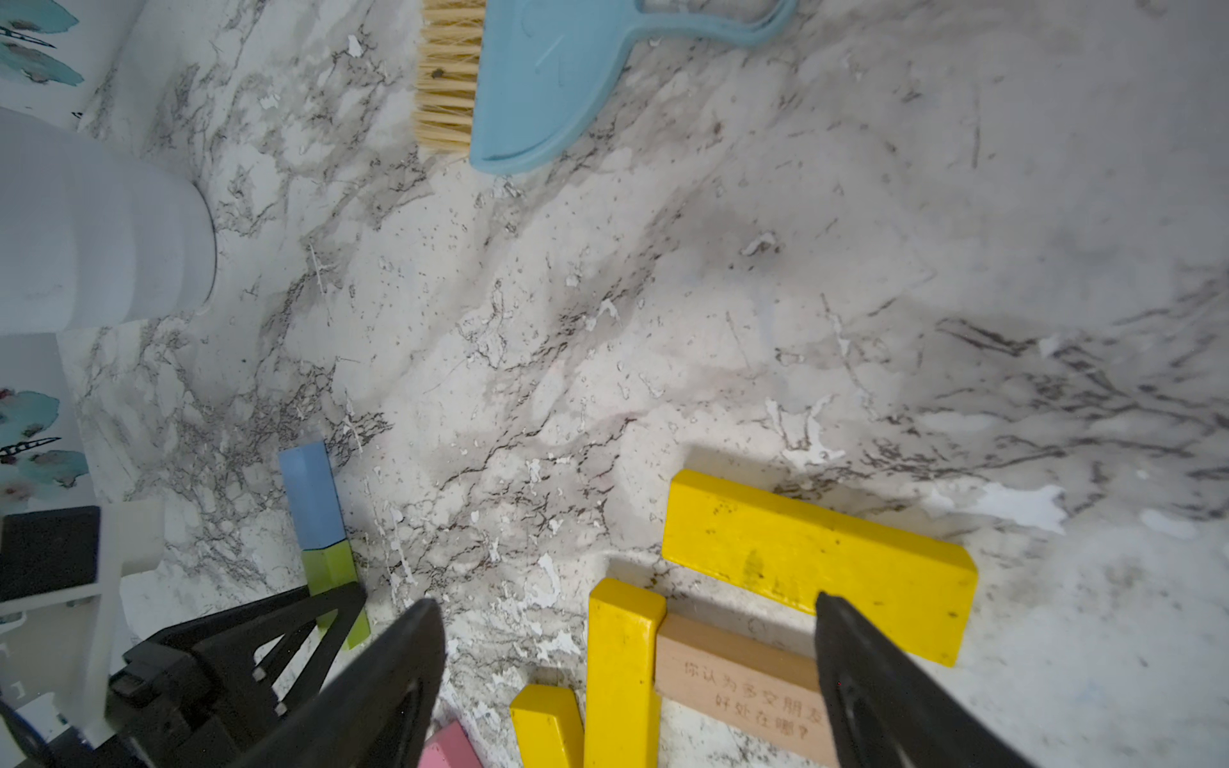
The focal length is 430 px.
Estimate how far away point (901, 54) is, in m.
0.12
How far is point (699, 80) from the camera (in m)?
0.15
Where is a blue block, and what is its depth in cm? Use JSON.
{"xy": [305, 462], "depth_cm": 26.3}
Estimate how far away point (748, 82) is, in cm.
14.3
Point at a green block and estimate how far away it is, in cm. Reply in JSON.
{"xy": [326, 564], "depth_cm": 26.4}
